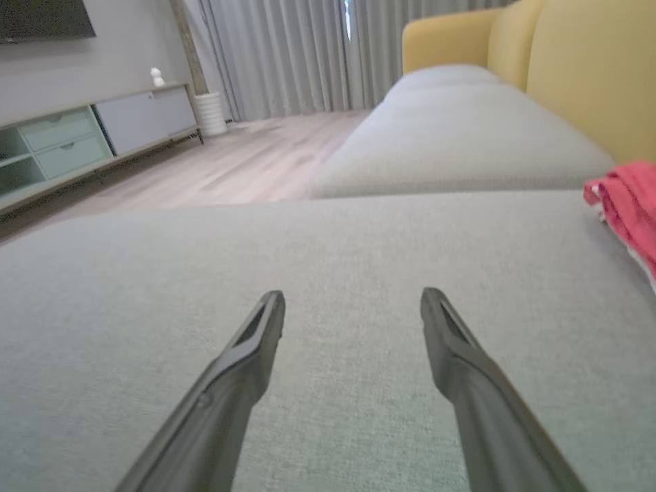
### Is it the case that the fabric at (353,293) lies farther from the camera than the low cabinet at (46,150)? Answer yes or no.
No

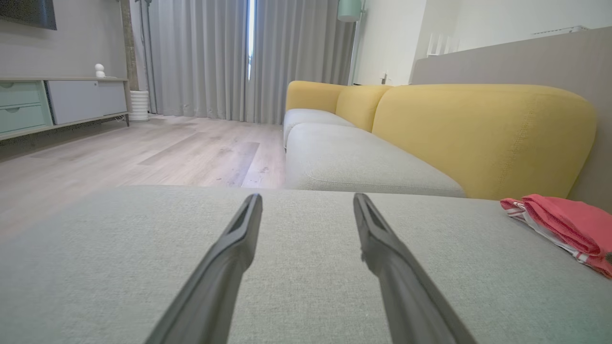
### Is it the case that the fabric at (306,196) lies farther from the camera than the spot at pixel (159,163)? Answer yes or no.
No

